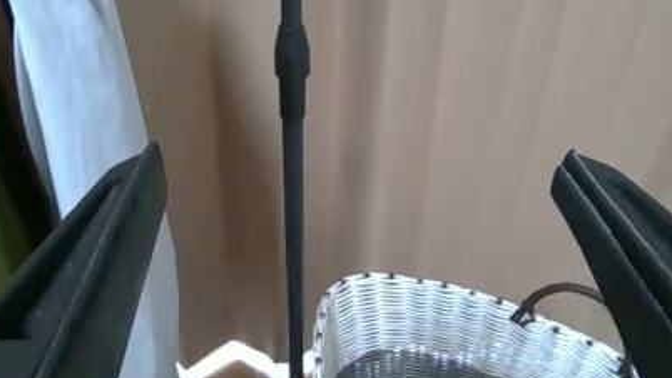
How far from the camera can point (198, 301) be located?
1049mm

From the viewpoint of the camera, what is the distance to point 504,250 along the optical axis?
1.096 m

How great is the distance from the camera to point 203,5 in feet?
2.322

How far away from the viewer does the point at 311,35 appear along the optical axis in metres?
0.765

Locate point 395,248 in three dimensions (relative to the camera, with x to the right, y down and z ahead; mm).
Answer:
(111, 112, 1040)

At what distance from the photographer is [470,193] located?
3.290 feet

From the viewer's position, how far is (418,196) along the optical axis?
980 millimetres

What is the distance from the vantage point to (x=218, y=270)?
100.8 cm

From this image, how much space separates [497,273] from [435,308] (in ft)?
1.414

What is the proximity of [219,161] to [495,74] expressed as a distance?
0.456 metres

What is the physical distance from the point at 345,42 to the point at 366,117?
13.1cm

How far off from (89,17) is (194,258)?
65.2 centimetres

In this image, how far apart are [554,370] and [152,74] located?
66.4cm

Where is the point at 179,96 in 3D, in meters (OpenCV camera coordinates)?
(-0.226, -0.134, 0.780)

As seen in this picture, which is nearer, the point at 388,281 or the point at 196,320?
the point at 388,281

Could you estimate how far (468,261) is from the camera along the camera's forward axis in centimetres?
109.6

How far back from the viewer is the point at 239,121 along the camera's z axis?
824mm

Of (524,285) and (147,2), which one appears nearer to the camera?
(147,2)

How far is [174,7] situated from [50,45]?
35.8 centimetres

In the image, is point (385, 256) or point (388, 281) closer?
point (388, 281)

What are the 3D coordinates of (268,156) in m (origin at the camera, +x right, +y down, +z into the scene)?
(-0.110, -0.053, 0.875)
